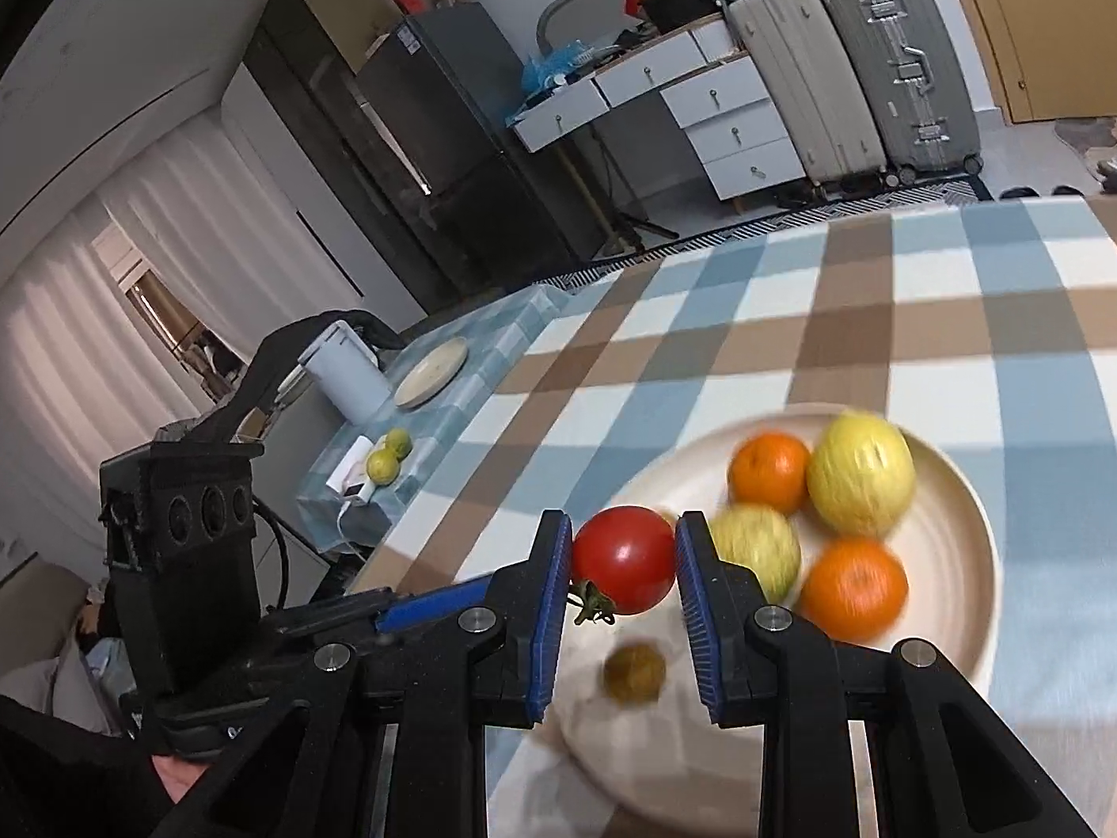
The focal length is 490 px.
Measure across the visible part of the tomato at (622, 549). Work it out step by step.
Real size ~ 2.9 cm
Opposite edges: (620, 506), (626, 614)
Apparent size = sqrt((626 - 620)**2 + (614 - 506)**2) = 108 px
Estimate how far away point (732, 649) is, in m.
0.07
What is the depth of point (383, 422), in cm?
96.3
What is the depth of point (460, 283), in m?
2.61
